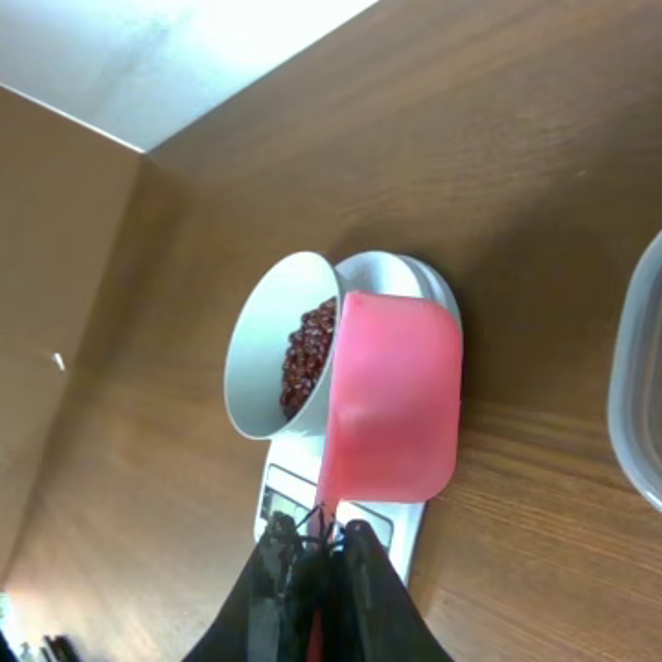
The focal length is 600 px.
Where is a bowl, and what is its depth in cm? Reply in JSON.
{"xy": [302, 284], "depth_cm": 40.2}
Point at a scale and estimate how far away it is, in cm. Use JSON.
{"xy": [379, 273], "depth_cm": 38.4}
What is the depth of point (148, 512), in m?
0.64
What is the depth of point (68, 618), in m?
0.72
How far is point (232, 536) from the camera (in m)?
0.50
